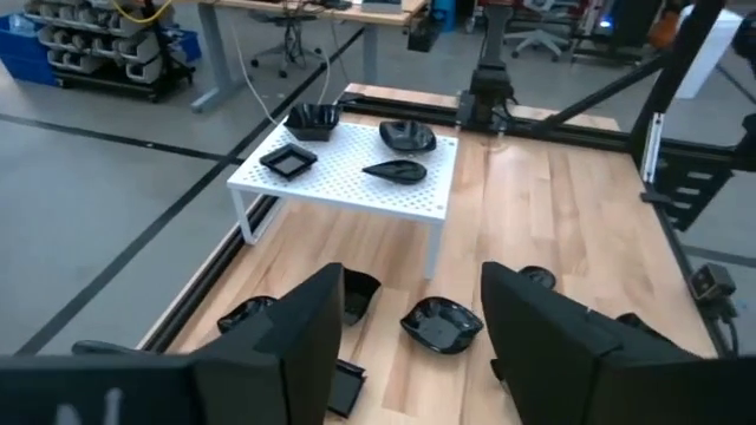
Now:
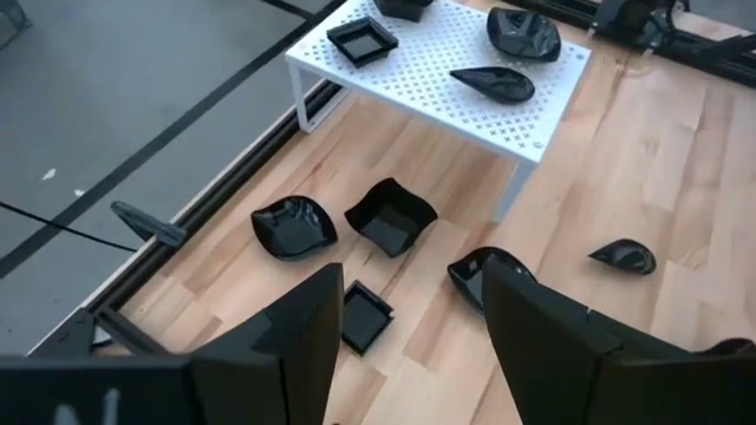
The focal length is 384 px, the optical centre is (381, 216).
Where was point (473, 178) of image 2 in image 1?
[401, 250]
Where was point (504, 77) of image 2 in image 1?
[403, 166]
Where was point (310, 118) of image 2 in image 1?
[253, 232]
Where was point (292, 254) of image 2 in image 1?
hidden
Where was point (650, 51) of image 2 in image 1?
[501, 133]
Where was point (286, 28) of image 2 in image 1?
[201, 173]
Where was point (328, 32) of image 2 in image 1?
[261, 159]
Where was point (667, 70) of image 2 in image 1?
[518, 144]
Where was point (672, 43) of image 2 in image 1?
[514, 126]
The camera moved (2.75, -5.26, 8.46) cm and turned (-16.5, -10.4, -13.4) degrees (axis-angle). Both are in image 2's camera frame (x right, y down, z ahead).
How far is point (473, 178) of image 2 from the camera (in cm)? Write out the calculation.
In image 1: (401, 250)
Lens distortion: small
Without the rotation = (401, 250) rotated by (16.5, 10.4, 13.4) degrees = (477, 151)
Disparity in y = 151 - 178 = -27 px
Pixels from centre = 151 - 216 = -65 px
Depth = (focal length · move down - pixels from centre · move ahead) / disparity = (384 · (-5.26) - (-65) · 8.46) / (-27) = (-2019.84 - (-549.9)) / (-27) = -1469.94 / (-27) = 54.4 cm
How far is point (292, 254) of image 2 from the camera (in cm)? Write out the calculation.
In image 1: hidden, so can't triangulate
Depth by eye ≈ 43.8 cm
